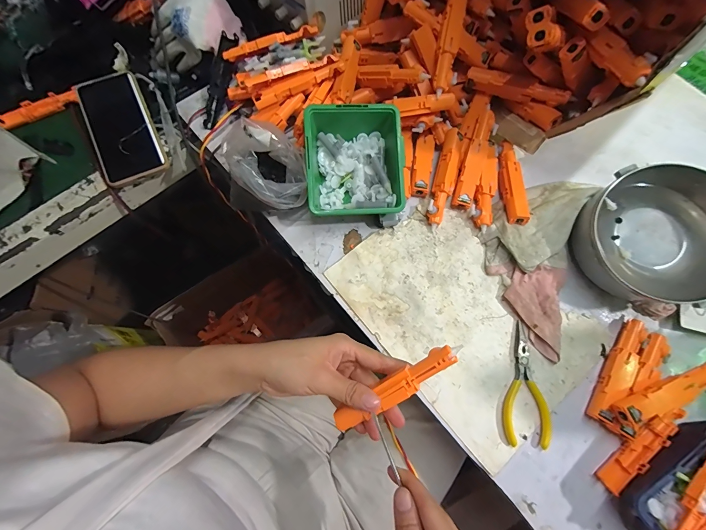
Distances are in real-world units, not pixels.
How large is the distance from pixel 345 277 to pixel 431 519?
0.232 meters

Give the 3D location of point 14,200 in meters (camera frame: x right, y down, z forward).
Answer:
(-0.445, -0.085, 0.415)

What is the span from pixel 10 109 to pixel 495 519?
106.8 centimetres

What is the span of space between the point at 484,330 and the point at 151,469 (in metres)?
0.327

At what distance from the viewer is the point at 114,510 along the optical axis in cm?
17.3

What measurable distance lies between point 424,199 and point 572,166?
0.203 meters

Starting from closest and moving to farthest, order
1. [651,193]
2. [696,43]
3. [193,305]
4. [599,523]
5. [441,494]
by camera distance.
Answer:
[696,43] < [599,523] < [651,193] < [441,494] < [193,305]

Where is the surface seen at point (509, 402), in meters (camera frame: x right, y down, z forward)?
(0.167, 0.146, 0.338)

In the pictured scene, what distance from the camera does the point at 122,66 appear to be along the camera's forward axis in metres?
0.465

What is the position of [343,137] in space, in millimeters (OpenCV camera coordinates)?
(-12, -159, 394)

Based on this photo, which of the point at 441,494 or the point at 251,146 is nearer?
the point at 251,146

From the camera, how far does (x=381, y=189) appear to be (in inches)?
14.97

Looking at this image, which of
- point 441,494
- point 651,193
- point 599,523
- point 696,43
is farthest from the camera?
point 441,494

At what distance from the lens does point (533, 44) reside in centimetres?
30.9

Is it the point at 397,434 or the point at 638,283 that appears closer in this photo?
the point at 638,283

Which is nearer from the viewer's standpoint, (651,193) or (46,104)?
(651,193)

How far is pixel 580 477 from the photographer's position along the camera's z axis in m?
0.326

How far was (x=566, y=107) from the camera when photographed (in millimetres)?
390

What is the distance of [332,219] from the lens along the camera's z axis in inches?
15.35

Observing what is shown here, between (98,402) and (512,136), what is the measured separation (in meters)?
0.544

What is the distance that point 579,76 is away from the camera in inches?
13.73

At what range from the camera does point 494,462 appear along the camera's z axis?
325 mm
